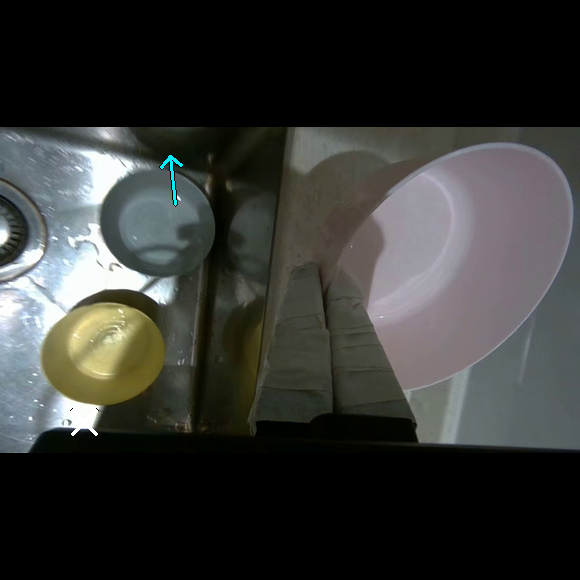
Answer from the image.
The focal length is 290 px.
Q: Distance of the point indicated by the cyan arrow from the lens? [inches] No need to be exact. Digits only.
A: 15
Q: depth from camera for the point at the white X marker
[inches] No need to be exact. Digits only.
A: 15
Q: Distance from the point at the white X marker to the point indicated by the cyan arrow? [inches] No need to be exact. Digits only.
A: 15
